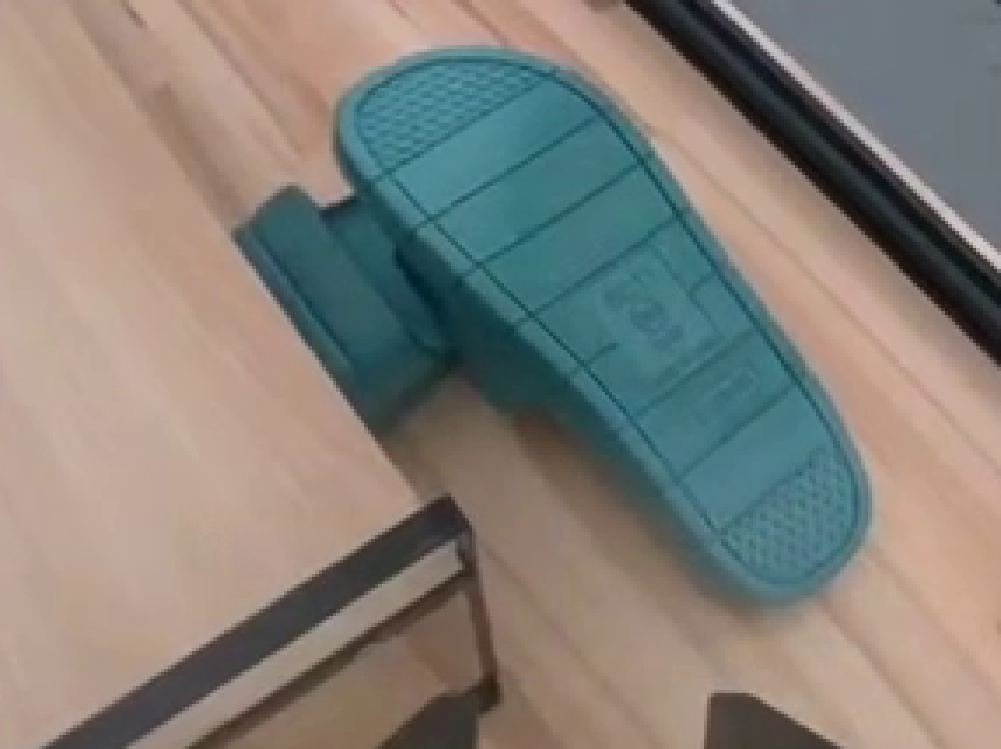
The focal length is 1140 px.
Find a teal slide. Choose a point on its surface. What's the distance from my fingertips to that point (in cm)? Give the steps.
Where the fingertips would meet: at (608, 729), depth ≈ 10.9 cm
Teal slide: at (519, 264), depth ≈ 41.7 cm
Forward = object depth - fingertip depth = 41.7 - 10.9 = 30.8 cm
Right of the fingertips ≈ -0.3 cm
Down from the fingertips ≈ -11.8 cm
Total distance = sqrt(forward^2 + right^2 + down^2) = sqrt(30.8^2 + (-0.3)^2 + (-11.8)^2) = 33.0 cm
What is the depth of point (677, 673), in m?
0.442
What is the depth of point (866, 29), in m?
1.650
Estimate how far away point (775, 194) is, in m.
0.523
